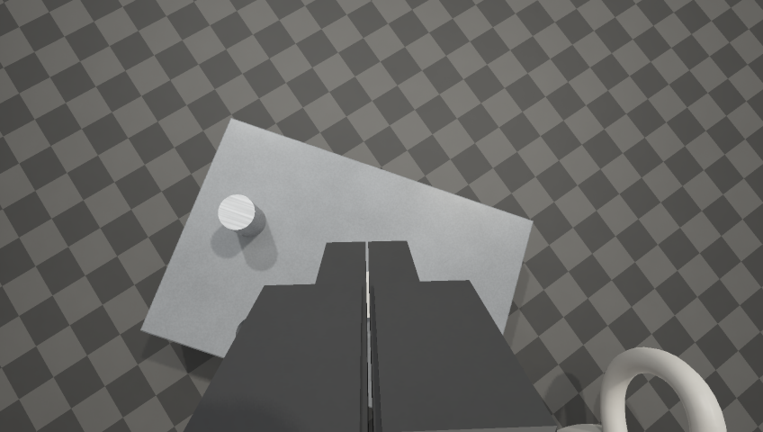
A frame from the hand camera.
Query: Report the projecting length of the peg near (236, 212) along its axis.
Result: 0.9 in
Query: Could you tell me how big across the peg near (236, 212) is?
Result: 0.5 in
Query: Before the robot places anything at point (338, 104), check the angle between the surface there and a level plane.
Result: 0 deg
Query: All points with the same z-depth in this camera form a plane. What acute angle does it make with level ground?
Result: 11 deg
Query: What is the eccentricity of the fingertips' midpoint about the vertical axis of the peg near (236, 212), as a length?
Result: 2.1 in
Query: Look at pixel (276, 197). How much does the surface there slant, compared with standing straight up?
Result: 90 deg
